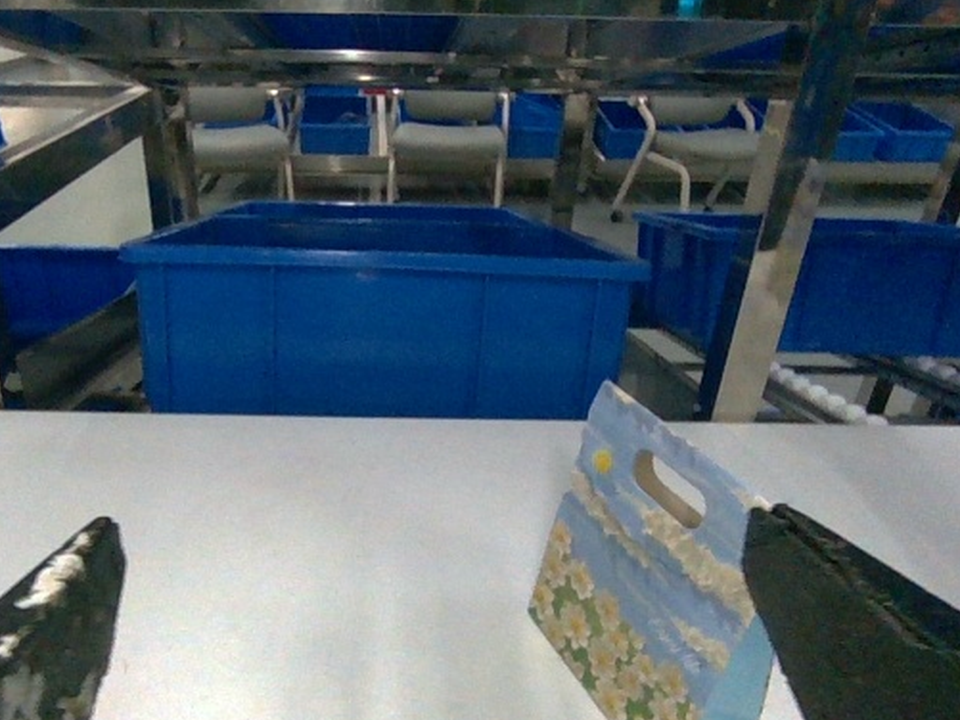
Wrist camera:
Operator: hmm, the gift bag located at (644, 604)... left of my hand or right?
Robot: Right
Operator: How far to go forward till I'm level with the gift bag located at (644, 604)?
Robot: 17.5 cm
